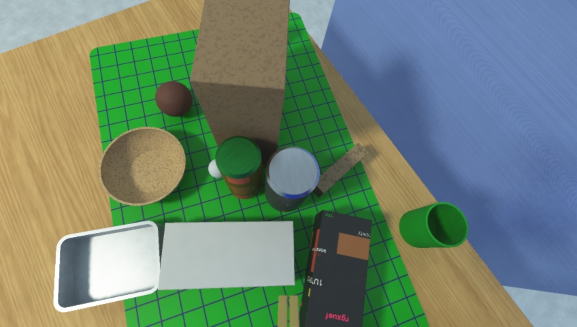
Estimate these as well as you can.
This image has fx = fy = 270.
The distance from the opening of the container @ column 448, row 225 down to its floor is 0.068 m.
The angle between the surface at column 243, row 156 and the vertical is 90 degrees.
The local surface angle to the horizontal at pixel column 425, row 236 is 90 degrees.
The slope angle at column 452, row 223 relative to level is 90 degrees.
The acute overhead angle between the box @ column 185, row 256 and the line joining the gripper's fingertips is 1 degree.
